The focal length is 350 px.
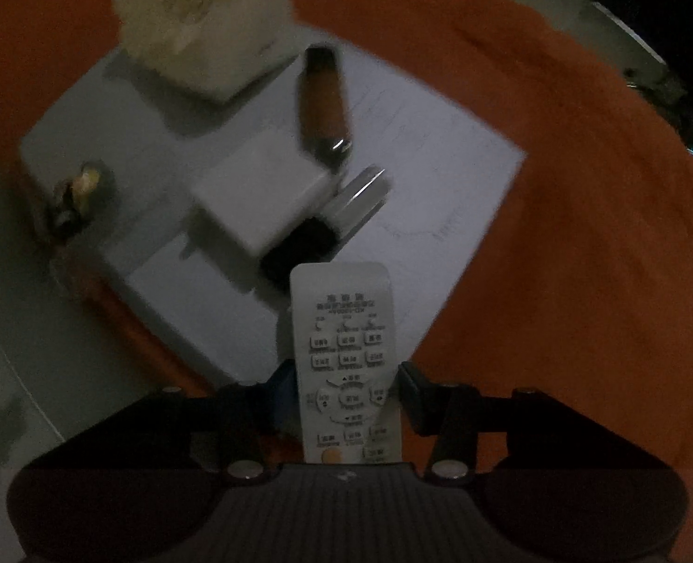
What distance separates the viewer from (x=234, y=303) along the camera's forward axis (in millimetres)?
185

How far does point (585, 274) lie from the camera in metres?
0.243

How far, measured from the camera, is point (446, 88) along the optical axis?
0.924ft

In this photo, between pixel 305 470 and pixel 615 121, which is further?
pixel 615 121

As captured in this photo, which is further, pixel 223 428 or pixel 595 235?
pixel 595 235

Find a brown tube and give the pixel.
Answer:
(324,103)

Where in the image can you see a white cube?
[256,201]

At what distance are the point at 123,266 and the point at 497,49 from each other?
426mm

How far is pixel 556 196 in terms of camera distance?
26.0 cm

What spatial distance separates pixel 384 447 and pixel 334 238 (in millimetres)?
109

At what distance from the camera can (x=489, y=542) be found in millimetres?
36

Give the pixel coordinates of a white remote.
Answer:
[345, 346]

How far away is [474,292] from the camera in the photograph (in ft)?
0.761

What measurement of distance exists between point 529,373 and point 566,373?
3.7 centimetres

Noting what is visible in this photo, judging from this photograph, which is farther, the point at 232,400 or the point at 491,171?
the point at 491,171

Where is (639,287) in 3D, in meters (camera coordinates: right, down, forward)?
(0.280, 0.003, 0.245)

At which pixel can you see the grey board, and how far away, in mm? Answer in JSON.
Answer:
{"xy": [443, 182], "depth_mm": 220}

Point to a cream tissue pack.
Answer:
[195, 33]

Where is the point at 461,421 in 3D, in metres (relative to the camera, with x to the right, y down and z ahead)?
(0.028, 0.034, 0.076)

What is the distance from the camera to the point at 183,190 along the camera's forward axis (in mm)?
200

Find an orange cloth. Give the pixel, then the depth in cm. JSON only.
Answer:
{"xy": [583, 252], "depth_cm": 24.8}

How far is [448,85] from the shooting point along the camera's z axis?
28.4cm

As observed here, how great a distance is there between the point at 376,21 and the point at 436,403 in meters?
0.388
